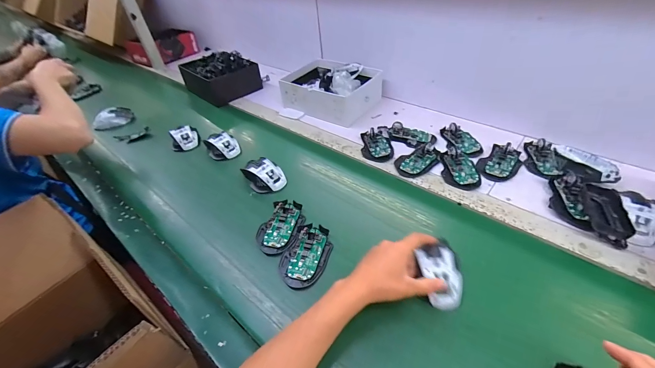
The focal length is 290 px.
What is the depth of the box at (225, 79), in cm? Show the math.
Opposite edges: (188, 89), (258, 64)
Real size ~ 25.2 cm
Size in the image = sqrt((258 - 188)**2 + (89 - 64)**2) = 74 px
Distance = focal length * real size / size in the image = 290 * 25.2 / 74 = 98.8 cm
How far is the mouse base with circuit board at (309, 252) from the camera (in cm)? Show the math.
Opposite edges: (326, 228), (287, 286)
Real size ~ 11.5 cm
Size in the image = sqrt((326 - 287)**2 + (286 - 228)**2) = 70 px
Distance = focal length * real size / size in the image = 290 * 11.5 / 70 = 47.6 cm
